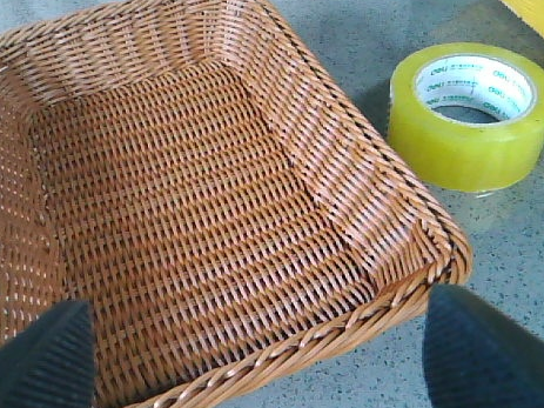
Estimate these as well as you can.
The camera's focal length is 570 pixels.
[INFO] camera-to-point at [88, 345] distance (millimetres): 109
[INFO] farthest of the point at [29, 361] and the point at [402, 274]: point at [402, 274]
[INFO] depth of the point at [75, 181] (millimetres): 408
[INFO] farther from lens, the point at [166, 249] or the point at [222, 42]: point at [222, 42]
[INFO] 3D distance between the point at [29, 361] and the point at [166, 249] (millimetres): 284
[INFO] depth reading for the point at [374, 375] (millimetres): 320
